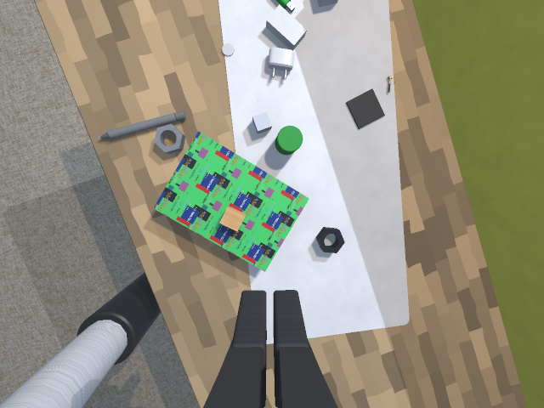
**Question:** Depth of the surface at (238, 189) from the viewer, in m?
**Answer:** 0.406

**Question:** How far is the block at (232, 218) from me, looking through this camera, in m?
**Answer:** 0.388

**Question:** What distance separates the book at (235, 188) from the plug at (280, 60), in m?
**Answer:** 0.208

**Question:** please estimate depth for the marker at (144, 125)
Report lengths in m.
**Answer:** 0.412

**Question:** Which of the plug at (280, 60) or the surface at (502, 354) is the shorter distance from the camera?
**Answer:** plug at (280, 60)

